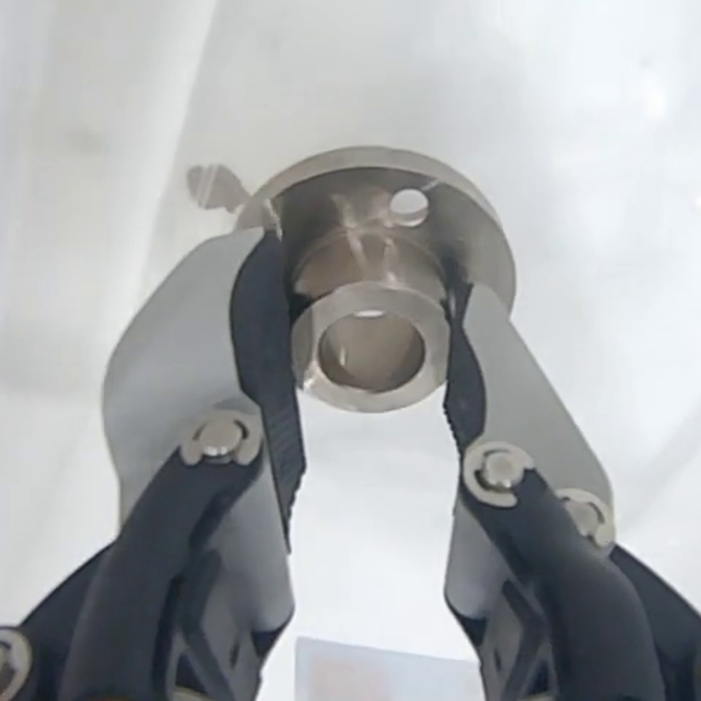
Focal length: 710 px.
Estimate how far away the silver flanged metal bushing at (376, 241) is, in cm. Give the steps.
Physical span: about 5.1 cm
Endpoints: (344, 152), (432, 390)
Span in pixels = sqrt((432 - 344)^2 + (390 - 152)^2) = 254 px
Distance = focal length * physical span / span in pixels = 710 * 5.1 / 254 = 14.3 cm
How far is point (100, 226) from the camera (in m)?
0.16
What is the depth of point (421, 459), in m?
0.20
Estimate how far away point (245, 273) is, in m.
0.12
